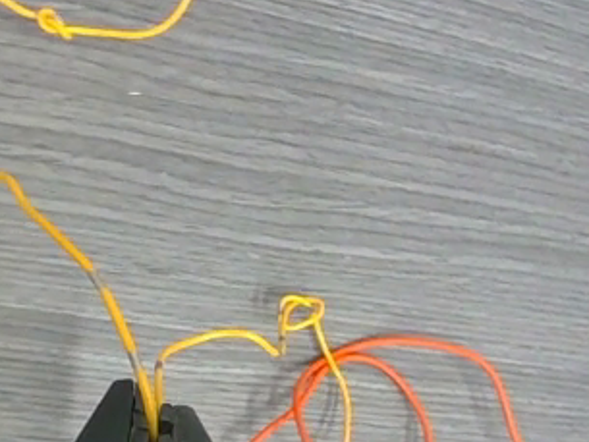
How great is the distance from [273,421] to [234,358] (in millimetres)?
22

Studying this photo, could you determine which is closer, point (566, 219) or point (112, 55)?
point (112, 55)

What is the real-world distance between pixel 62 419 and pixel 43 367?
1.4 cm

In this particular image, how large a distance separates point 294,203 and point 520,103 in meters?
0.082

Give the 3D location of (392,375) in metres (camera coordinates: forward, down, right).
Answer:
(0.246, 0.045, 0.028)

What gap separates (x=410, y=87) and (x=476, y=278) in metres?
0.060

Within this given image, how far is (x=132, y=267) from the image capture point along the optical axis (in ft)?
0.701

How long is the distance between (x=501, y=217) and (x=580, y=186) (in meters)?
0.032

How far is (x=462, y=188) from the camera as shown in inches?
10.25

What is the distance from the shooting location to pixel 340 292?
240 millimetres

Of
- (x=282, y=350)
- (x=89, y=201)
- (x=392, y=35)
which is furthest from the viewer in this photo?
(x=392, y=35)

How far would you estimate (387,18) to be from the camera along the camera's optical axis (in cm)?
25.1

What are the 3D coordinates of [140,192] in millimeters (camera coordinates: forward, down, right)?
(216, -7, -40)

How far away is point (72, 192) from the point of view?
208 mm

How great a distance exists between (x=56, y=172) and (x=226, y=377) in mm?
71

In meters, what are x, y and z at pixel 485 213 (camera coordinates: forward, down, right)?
(0.263, -0.001, 0.056)

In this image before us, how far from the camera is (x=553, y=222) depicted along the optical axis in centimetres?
27.4

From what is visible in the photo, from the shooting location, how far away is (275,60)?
0.772 feet

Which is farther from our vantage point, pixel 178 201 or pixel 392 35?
pixel 392 35

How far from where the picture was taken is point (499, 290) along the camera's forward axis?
26.4 cm

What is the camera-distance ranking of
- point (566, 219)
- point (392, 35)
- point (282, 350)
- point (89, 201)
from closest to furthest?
point (89, 201) < point (282, 350) < point (392, 35) < point (566, 219)

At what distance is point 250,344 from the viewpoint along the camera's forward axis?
8.95 inches

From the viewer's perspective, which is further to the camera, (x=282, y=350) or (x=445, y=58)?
(x=445, y=58)
